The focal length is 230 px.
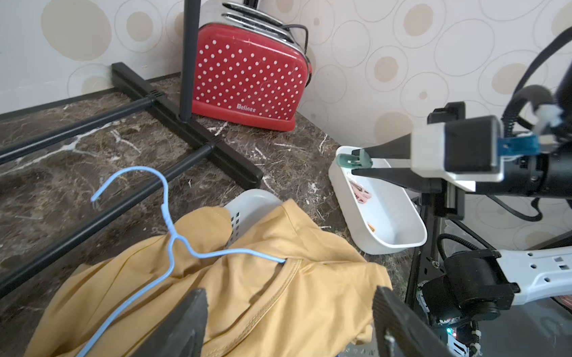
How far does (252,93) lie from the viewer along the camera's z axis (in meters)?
0.498

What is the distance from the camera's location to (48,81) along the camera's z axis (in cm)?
42.1

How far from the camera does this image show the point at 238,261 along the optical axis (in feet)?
0.713

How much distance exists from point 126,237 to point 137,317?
20.2cm

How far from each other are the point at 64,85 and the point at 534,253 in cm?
85.1

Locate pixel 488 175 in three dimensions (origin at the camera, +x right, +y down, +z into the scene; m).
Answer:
(0.118, -0.002, 0.130)

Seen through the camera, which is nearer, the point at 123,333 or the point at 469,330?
the point at 123,333

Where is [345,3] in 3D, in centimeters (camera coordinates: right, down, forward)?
(15.1, -41.4, 55.8)

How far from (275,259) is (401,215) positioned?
0.405 metres

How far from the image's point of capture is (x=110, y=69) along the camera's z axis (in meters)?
0.492

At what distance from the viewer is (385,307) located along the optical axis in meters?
0.086

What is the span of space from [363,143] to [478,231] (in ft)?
1.319

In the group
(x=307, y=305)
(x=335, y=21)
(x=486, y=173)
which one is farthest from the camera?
(x=335, y=21)

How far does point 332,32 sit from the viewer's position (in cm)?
60.4

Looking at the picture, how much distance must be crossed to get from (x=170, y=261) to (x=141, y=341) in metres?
0.053

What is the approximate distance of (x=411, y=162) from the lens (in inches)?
6.19

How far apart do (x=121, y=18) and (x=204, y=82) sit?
0.649ft

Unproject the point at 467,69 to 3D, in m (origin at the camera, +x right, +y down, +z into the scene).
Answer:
(0.406, -0.229, 0.493)

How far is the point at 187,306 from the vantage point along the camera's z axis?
0.083 meters

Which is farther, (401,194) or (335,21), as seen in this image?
(335,21)

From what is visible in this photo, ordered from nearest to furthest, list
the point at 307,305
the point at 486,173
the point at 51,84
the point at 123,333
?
the point at 486,173 → the point at 123,333 → the point at 307,305 → the point at 51,84

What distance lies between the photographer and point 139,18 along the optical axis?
478 millimetres
